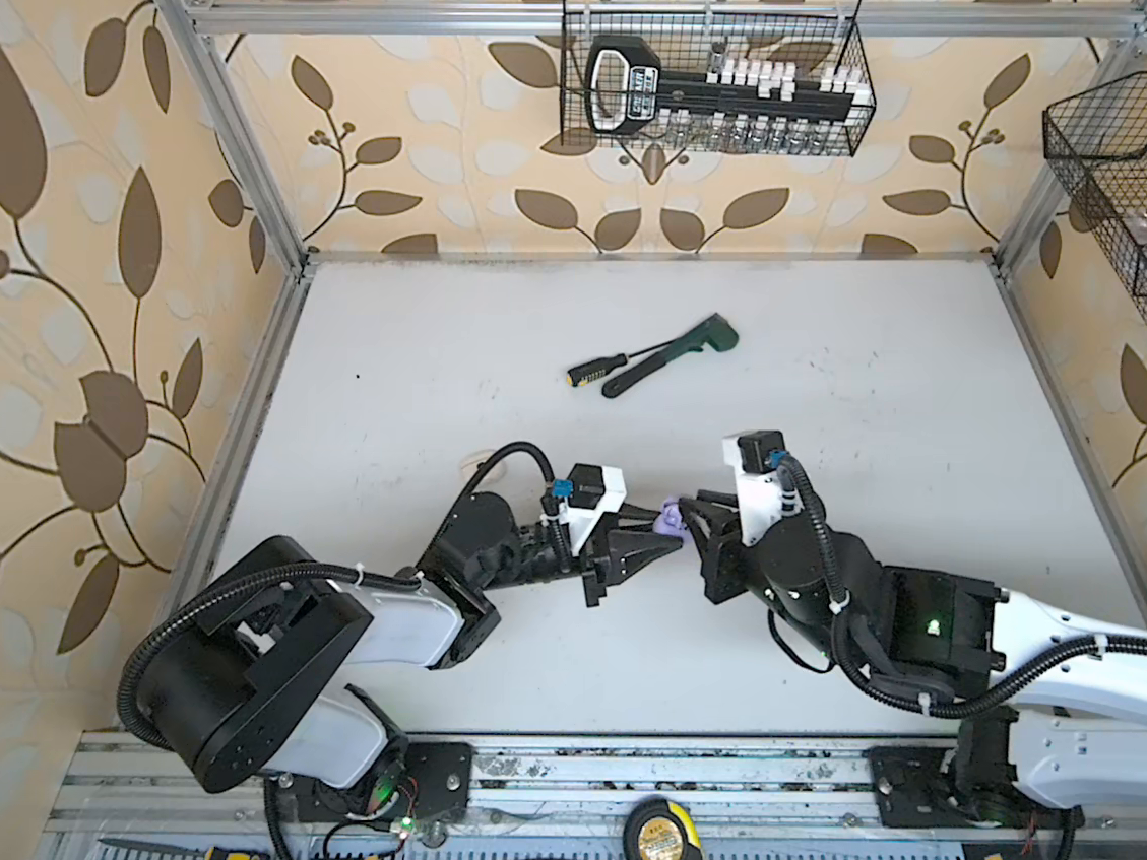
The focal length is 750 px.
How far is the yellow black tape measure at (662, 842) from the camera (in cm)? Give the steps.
Edge pixels: (624, 850), (699, 833)
Physical size ≈ 7.1 cm
Apparent size = √((699 - 624)² + (850 - 833)²) = 77 px
Distance = focal length · physical size / apparent size = 750 · 7.1 / 77 = 69.2 cm
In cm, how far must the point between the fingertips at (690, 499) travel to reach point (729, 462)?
10.2
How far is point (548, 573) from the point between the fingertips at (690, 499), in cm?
15.1
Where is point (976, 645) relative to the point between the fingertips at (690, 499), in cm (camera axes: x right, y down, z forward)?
16.7, 5.0, -21.5
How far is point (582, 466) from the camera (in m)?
0.67
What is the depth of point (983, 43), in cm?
97.1
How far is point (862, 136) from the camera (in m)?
0.88
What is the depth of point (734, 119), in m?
0.88
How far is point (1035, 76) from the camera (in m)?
1.01
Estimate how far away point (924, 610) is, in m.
0.53
